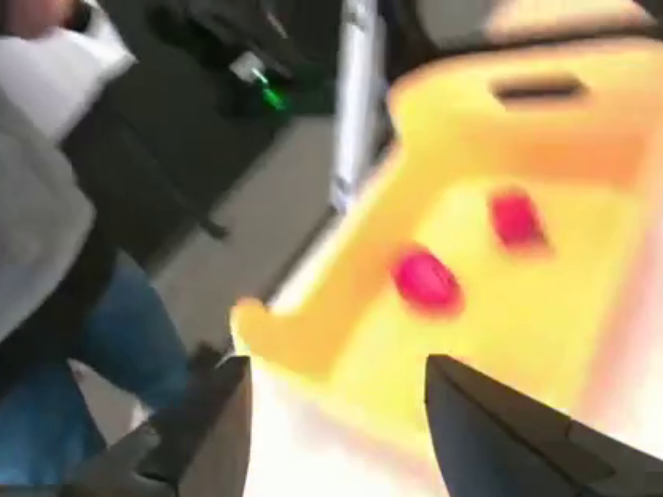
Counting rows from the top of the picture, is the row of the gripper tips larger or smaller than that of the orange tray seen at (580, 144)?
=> larger
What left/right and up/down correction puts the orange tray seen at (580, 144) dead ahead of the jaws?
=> 13.5 centimetres right, then 3.4 centimetres up
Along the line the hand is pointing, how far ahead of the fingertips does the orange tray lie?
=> 17.1 centimetres
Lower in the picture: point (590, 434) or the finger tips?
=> point (590, 434)
